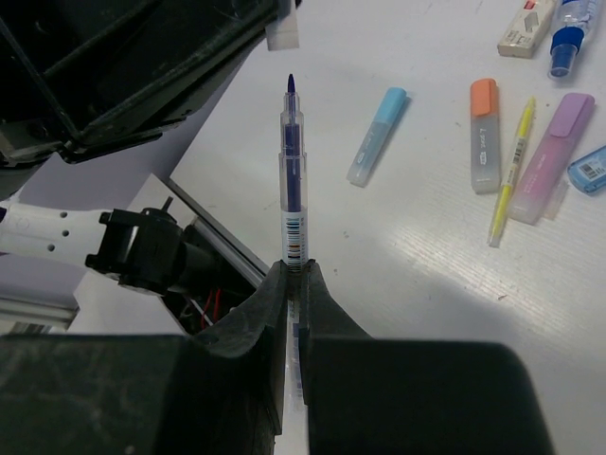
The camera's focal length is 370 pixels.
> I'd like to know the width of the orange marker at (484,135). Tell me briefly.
Best guess: 2.4 cm.
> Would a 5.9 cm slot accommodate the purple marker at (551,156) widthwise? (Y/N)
Y.
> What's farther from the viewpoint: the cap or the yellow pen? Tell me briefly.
Probably the yellow pen.
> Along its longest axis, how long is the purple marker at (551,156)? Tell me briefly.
About 11.5 cm, I think.
